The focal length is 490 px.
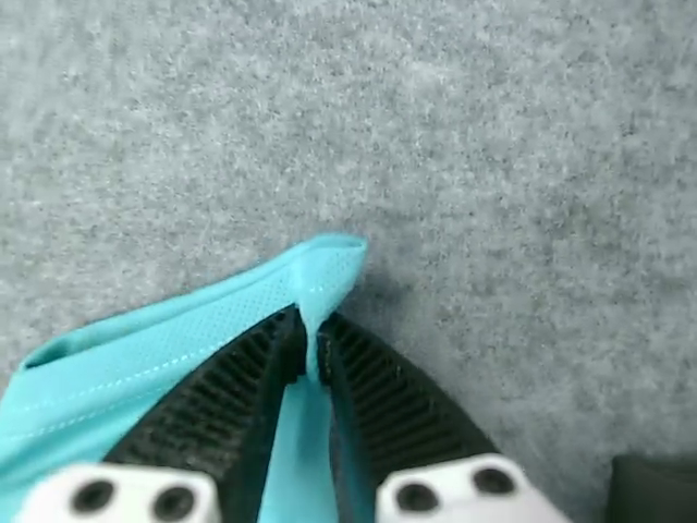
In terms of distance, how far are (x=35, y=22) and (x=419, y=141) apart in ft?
0.400

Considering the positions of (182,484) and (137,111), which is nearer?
(182,484)

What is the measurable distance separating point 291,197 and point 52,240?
0.071 m

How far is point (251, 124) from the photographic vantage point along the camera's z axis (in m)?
0.145

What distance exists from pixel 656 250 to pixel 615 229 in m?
0.012

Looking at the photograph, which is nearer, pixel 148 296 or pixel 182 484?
pixel 182 484

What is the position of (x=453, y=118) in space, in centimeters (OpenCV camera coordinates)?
(3.2, -3.9, 14.2)

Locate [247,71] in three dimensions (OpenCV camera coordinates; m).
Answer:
(-0.028, -0.054, 0.146)

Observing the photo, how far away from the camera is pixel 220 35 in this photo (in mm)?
147

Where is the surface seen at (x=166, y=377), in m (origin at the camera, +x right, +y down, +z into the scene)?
(-0.046, 0.032, 0.130)

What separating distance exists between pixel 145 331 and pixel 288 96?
78mm

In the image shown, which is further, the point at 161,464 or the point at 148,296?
the point at 148,296

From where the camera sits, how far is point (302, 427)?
0.425 ft

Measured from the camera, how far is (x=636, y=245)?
137 millimetres

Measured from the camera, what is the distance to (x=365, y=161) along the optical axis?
0.143 metres

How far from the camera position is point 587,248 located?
0.452 ft

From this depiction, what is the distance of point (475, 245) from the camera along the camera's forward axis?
0.458 feet

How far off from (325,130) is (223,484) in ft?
0.323

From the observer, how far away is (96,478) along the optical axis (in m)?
0.075

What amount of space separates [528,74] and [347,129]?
5.3cm

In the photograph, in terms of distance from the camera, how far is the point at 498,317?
0.138 meters
